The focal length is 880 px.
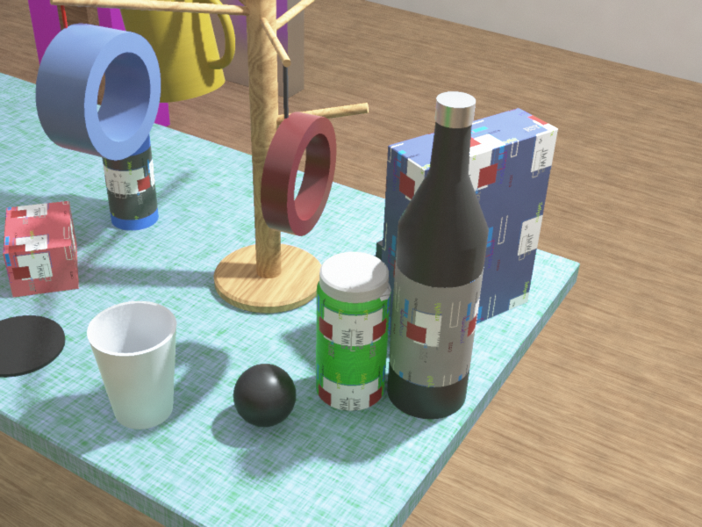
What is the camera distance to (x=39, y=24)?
102.80 inches

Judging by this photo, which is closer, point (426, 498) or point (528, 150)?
point (528, 150)

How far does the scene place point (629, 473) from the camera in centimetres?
164.2

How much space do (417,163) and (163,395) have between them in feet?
1.001

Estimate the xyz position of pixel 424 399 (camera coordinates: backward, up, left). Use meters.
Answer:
(-0.803, -0.123, -0.067)

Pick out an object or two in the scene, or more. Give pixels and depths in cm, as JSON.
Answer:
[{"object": "cup", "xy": [137, 372], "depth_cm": 74.8}, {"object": "ball", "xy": [264, 395], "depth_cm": 76.8}, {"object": "bottle", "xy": [438, 274], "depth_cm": 72.5}]

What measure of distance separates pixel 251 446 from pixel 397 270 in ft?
0.666

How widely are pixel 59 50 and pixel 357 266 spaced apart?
303mm

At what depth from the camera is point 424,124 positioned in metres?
2.861

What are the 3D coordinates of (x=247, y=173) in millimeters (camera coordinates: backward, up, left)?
(-1196, 122, 141)

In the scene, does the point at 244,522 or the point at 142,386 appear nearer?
the point at 244,522

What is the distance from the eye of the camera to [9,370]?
851 millimetres

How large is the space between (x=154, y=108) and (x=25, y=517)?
100.4 cm

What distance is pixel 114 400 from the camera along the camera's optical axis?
0.778 metres

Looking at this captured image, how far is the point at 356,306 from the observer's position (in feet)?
2.463

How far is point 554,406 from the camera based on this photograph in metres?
1.786

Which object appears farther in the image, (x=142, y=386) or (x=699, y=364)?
(x=699, y=364)

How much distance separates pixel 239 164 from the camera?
1.216 meters
